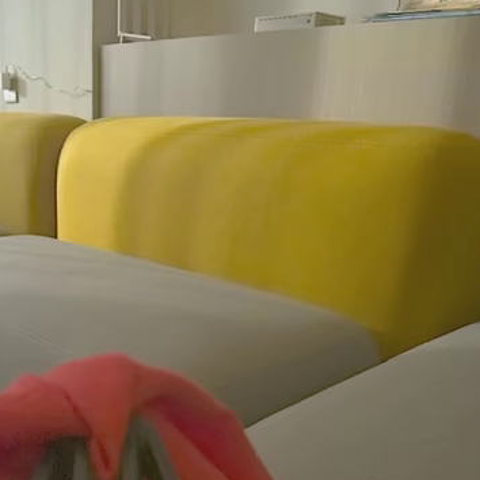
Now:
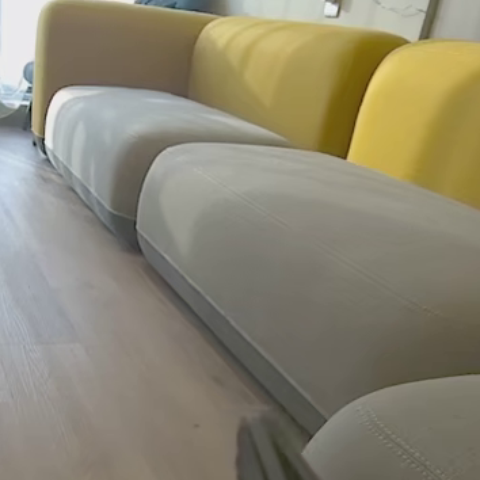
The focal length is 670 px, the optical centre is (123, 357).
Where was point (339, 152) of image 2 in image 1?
[48, 231]
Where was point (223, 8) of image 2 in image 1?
out of view
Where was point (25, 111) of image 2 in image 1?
out of view
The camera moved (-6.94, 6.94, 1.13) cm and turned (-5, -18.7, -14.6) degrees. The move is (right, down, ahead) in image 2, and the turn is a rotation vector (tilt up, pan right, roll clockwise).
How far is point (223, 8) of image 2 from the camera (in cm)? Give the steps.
In image 1: out of view, so can't triangulate
Depth by eye ≈ 314.9 cm
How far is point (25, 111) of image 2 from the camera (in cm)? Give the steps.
In image 1: out of view, so can't triangulate
Depth by eye ≈ 352.7 cm
